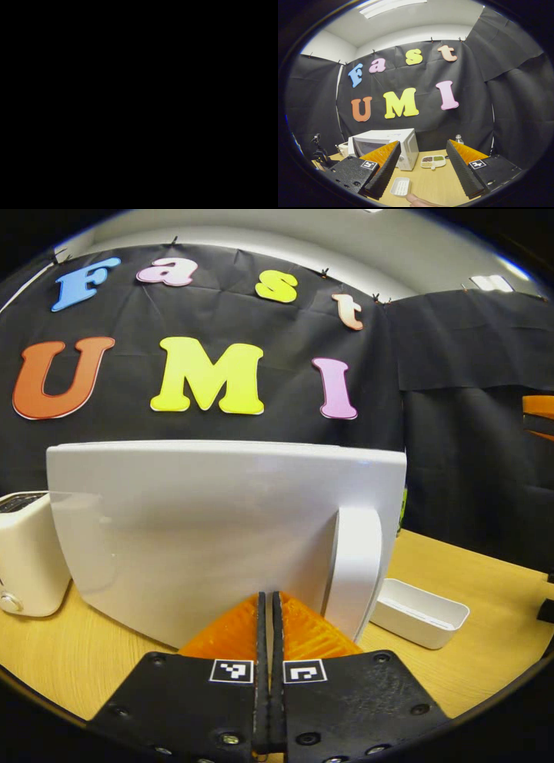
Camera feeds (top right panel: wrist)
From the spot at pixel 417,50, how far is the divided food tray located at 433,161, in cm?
126.8 cm.
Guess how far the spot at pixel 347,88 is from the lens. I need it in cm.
94.9 cm.
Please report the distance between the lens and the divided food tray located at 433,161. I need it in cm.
48.4 cm.
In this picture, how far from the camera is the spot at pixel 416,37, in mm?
1121 mm.
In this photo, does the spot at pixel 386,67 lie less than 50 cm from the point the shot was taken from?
No.
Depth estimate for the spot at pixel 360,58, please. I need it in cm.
101.3 cm.
